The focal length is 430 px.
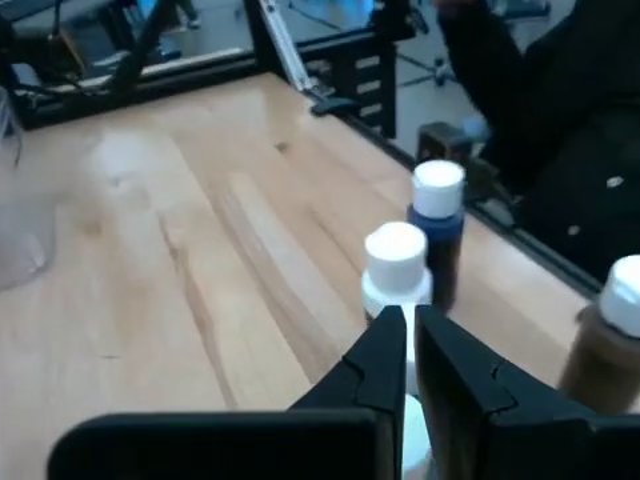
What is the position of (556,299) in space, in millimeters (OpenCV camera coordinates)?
(164, 41, 283)

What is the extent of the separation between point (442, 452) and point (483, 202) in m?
0.32

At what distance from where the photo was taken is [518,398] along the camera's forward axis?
5.8cm

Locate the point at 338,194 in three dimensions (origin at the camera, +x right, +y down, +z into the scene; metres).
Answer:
(0.018, -0.044, 0.412)

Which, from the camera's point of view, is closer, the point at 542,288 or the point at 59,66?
the point at 542,288

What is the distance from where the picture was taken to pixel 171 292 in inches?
13.25

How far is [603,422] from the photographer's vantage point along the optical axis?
3.3 centimetres

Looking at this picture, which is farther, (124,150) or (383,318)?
(124,150)

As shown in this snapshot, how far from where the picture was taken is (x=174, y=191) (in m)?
0.45

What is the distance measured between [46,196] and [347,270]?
1.115ft

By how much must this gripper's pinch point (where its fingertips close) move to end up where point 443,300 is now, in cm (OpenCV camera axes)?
(5.9, 1.9, 16.8)

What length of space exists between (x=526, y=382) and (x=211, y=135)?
530 millimetres

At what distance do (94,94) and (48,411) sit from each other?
502 millimetres

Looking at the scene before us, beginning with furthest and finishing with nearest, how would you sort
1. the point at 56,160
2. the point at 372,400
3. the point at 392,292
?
the point at 56,160 → the point at 392,292 → the point at 372,400

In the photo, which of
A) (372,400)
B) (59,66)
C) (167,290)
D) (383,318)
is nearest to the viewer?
(372,400)

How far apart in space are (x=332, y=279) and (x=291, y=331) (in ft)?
0.18

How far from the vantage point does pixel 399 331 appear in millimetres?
87

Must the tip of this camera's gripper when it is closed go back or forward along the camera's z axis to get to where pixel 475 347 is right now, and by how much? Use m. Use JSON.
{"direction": "back", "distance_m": 0.031}

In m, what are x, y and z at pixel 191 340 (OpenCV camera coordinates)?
(-0.085, 0.067, 0.297)

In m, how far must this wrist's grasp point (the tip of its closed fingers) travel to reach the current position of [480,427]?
0.05

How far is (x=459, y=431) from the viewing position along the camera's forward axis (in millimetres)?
68

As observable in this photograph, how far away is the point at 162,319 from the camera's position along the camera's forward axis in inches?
12.42

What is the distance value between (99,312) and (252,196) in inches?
6.55

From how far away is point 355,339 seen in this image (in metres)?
0.28

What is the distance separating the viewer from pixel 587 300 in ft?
0.91

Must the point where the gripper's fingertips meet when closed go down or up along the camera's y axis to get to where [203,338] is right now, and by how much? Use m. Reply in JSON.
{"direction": "down", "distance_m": 0.045}

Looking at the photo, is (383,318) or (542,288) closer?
(383,318)
